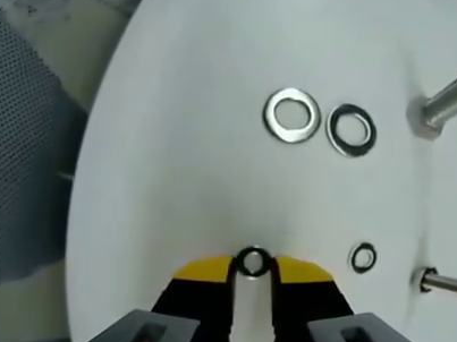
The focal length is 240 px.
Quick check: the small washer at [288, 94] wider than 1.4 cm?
yes
